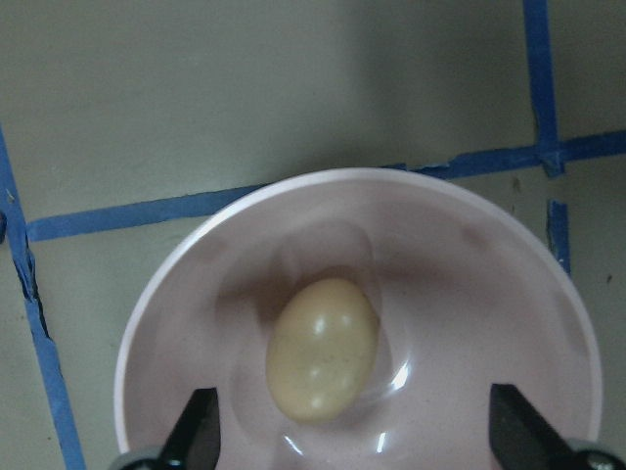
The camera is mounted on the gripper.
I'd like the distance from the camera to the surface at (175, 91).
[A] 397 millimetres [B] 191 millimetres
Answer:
B
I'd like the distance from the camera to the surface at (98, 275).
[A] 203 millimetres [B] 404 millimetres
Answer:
A
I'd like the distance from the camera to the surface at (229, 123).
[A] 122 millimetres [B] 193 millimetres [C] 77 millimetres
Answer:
B
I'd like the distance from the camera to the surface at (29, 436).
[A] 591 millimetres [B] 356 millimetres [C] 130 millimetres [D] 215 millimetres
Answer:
D
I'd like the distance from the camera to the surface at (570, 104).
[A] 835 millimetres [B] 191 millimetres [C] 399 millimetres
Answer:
B
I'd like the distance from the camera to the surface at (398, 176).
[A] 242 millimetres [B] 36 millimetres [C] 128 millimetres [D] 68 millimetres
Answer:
C
